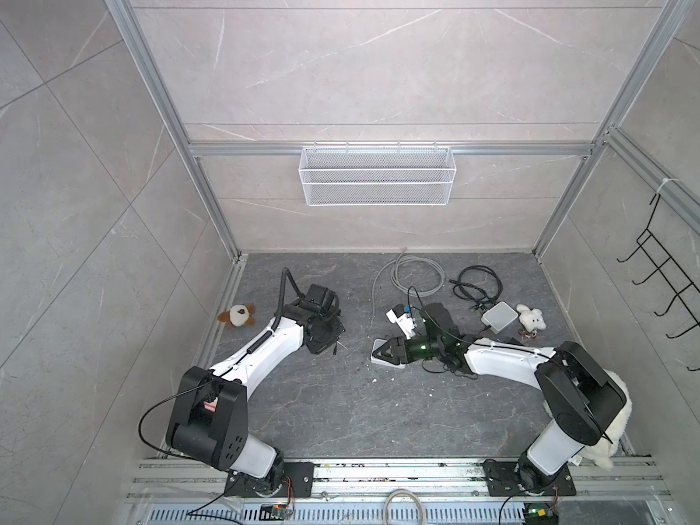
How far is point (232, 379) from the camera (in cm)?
45.9
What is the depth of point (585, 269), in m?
1.025
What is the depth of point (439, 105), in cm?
85.9
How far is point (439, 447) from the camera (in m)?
0.798
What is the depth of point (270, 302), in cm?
108.5
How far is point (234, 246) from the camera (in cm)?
123.4
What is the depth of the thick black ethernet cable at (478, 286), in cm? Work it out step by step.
True size ≈ 17.0 cm
Opposite edges: (462, 270), (495, 303)
Size in the image = √((495 − 462)² + (303 − 270)²) = 47 px
Focal length ≈ 320 px
Depth = focal length × true size ÷ size in the image = 320 × 17.0 ÷ 47 = 115.7 cm
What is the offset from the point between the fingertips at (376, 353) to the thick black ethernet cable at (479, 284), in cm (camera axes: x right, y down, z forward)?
36.7, -17.9, 28.5
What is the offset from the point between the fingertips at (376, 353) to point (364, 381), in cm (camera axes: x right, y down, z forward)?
-3.4, 9.5, 6.1
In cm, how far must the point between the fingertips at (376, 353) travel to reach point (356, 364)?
12.3
